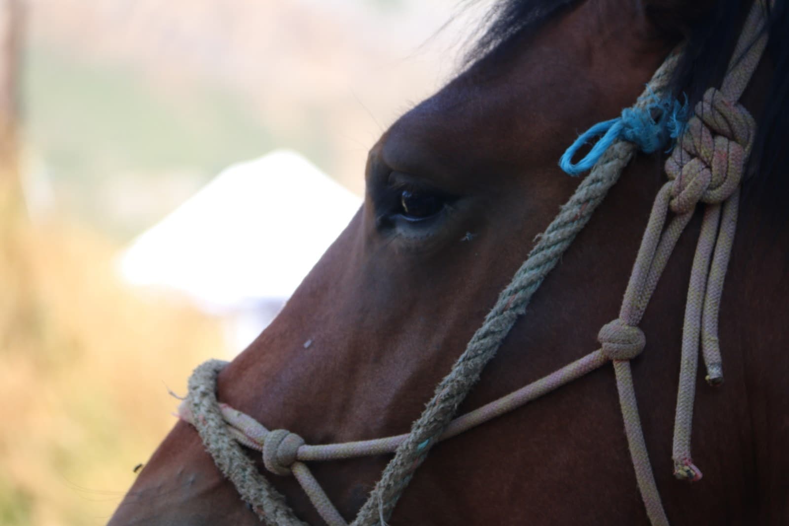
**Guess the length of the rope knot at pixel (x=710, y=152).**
The estimate for the length of the rope knot at pixel (x=710, y=152) is 78mm.

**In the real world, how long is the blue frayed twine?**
The real-world length of the blue frayed twine comes to approximately 92mm.

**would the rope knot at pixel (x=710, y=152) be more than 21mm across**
yes

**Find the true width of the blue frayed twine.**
To fit around the blue frayed twine, the fingers should spread 33mm.

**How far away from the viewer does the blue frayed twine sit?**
In this image, the depth of the blue frayed twine is roughly 774mm.

